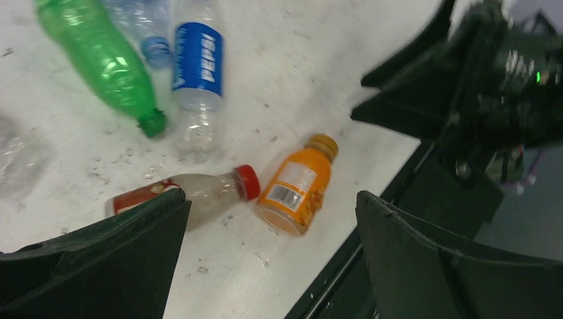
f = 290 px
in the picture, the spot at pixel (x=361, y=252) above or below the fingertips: below
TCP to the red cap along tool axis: 4.4 in
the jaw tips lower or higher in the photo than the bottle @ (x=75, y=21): lower
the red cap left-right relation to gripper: left
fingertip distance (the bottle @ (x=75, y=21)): 10.5 in
